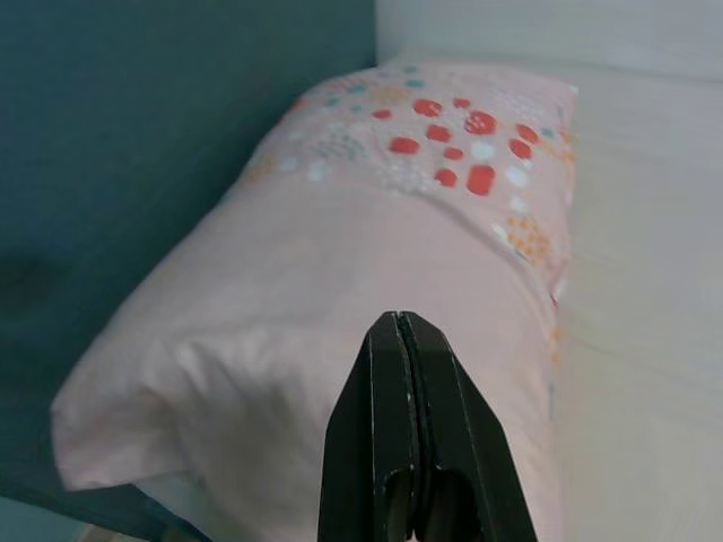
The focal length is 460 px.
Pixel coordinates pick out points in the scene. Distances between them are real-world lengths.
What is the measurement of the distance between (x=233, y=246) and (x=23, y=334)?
0.651 feet

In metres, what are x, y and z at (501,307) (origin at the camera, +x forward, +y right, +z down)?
(0.343, 0.104, 0.030)

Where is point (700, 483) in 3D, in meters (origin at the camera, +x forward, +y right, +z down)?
(0.346, 0.255, 0.162)

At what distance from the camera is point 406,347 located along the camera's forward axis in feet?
0.292

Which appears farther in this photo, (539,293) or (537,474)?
(539,293)

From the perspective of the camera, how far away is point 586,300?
0.447m

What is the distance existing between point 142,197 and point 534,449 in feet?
1.360

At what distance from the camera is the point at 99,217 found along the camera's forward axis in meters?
0.422

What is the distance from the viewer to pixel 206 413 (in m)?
0.326

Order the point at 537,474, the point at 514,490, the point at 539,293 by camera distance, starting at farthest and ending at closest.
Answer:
the point at 539,293 > the point at 537,474 > the point at 514,490

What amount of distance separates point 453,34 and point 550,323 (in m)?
0.657

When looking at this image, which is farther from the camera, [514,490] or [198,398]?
[198,398]

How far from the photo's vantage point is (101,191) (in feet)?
1.362

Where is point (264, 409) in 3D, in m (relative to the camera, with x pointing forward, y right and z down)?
(0.303, -0.064, 0.093)

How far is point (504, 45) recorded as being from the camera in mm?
817

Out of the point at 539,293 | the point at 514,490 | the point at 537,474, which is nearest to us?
the point at 514,490

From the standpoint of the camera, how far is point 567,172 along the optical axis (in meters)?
0.489

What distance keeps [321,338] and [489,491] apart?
249mm

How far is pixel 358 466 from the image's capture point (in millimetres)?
68

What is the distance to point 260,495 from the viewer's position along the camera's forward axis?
0.329m

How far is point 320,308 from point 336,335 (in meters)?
0.026

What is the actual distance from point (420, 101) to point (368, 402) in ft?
1.566

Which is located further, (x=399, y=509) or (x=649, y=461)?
(x=649, y=461)
